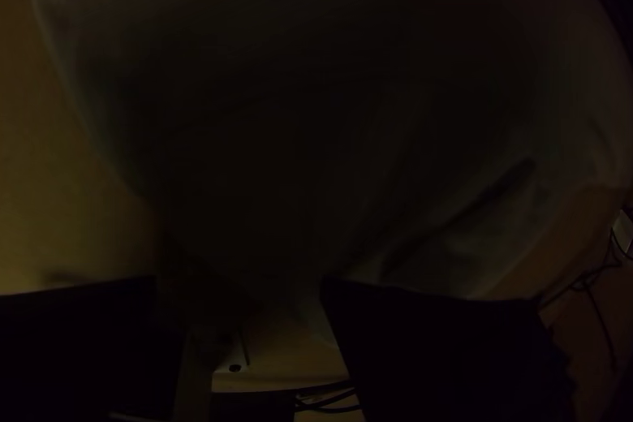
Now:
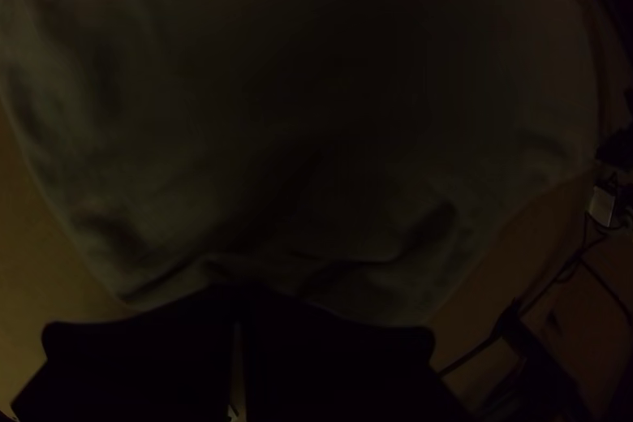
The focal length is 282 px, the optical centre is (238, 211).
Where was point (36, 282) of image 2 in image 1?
[25, 176]
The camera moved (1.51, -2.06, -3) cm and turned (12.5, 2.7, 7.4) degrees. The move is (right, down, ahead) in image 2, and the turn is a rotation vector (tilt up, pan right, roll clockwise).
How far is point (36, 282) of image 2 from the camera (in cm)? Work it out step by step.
Same point in image 1: (25, 176)
Lens distortion: too large to triangulate
Estimated depth ≈ 11.3 cm
